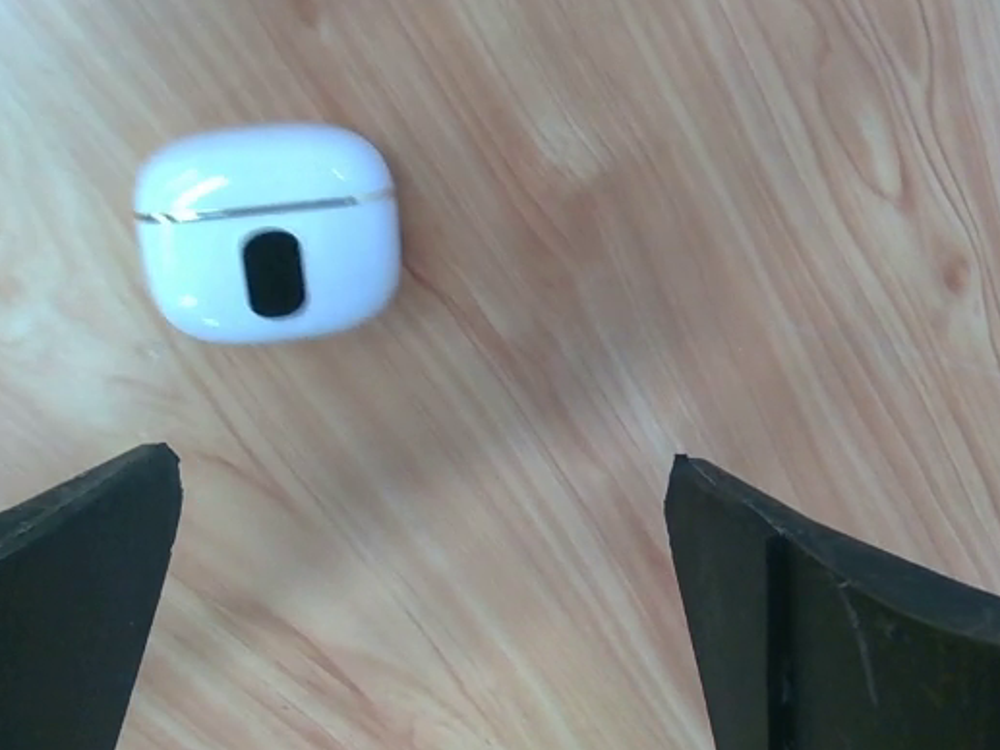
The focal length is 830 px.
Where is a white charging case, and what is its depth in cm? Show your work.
Pixel: (265, 232)
Endpoints: (140, 247), (398, 219)
Size in the image = √((398 - 140)² + (247 - 219)²) = 260 px
True size ≈ 5.2 cm
Distance = focal length · true size / size in the image = 830 · 5.2 / 260 = 16.6 cm
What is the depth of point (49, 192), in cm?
17.8
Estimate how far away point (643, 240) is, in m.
0.206
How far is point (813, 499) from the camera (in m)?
0.240
